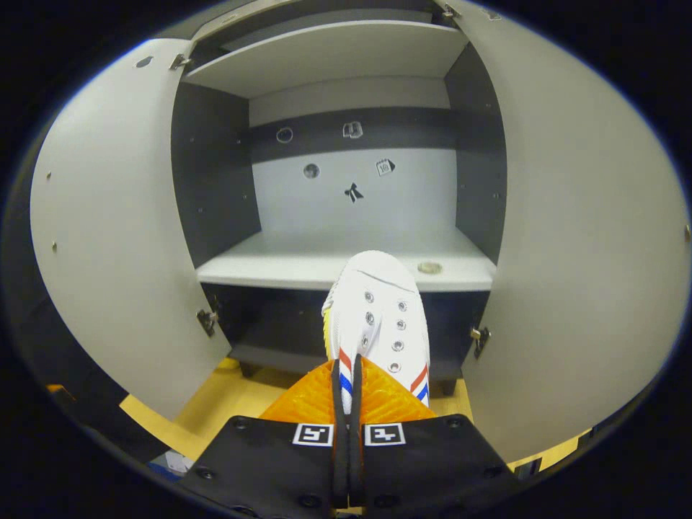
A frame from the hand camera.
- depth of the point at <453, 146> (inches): 16.5
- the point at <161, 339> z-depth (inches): 9.8
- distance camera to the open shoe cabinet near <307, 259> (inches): 14.1
